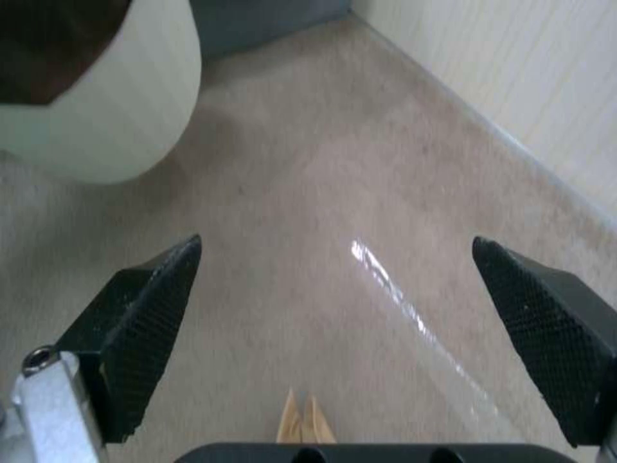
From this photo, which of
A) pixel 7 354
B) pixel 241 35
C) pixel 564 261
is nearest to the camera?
pixel 7 354

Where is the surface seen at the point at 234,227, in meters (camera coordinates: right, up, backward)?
(-0.097, 0.005, -0.402)

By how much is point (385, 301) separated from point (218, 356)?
0.204m

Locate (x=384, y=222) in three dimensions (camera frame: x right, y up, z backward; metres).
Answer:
(0.107, 0.011, -0.451)

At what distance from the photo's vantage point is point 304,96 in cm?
55.4

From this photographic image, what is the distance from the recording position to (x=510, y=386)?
36.3 centimetres

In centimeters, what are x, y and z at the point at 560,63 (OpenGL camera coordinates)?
(41.5, 21.0, -51.3)

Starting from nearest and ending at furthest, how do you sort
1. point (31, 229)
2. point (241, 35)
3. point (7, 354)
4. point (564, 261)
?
1. point (7, 354)
2. point (31, 229)
3. point (564, 261)
4. point (241, 35)

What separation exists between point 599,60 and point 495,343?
1.252 feet

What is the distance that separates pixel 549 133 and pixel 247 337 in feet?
1.942

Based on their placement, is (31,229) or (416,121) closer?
(31,229)

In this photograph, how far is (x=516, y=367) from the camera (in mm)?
376

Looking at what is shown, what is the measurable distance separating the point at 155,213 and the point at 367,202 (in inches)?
11.48

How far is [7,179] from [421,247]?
1.763 feet

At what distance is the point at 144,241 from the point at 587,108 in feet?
2.257

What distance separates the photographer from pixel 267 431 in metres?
0.300

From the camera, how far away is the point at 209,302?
1.146 feet

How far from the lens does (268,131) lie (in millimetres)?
495

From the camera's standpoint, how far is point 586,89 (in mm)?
501

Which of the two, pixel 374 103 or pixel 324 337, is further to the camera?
pixel 374 103

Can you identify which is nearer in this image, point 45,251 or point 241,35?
point 45,251

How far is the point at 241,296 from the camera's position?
362 mm

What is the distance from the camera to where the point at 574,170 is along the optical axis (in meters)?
0.553
